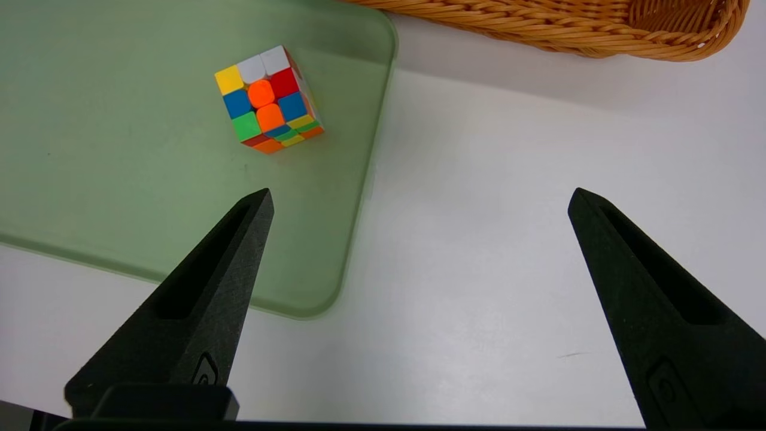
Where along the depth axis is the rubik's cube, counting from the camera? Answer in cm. 27.9
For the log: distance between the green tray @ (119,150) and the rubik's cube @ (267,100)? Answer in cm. 16.8
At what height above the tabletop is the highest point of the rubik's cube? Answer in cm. 6.0
